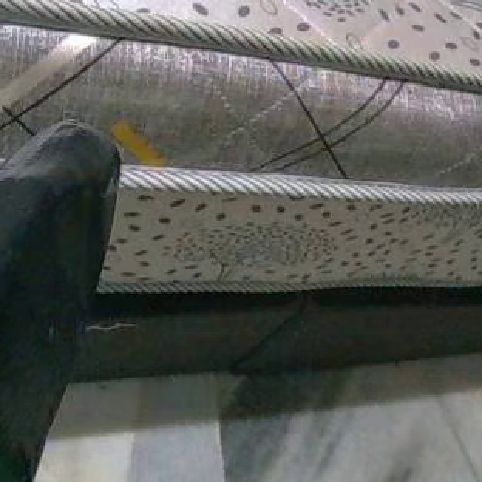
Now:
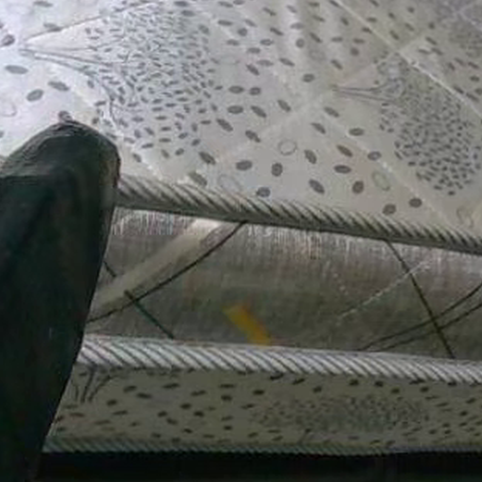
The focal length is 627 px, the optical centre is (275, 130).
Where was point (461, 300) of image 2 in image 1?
[348, 117]
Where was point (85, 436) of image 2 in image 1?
hidden
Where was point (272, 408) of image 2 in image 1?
[182, 239]
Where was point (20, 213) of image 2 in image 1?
on the gripper
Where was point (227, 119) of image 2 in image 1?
out of view
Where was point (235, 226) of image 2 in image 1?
[112, 42]
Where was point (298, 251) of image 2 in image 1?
[179, 67]
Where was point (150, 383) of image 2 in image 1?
hidden
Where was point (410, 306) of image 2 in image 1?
[297, 124]
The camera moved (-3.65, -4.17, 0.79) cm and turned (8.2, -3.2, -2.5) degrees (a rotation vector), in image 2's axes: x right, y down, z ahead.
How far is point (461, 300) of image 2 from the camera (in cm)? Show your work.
Same point in image 1: (348, 117)
Lens distortion: small
Corrected for the turn = (348, 117) rotated by (-8.2, 3.2, 2.5) degrees = (383, 211)
Parallax in y = 211 - 300 = -89 px
Pixels from centre = 211 - 130 = 81 px
Depth = (focal length * move down - pixels from centre * move ahead) / parallax = (627 * (-4.17) - 81 * 0.79) / (-89) = (-2614.59 - 63.99) / (-89) = -2678.58 / (-89) = 30.1 cm
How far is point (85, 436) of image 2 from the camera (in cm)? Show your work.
Same point in image 1: hidden, so can't triangulate
Depth by eye ~ 33.6 cm
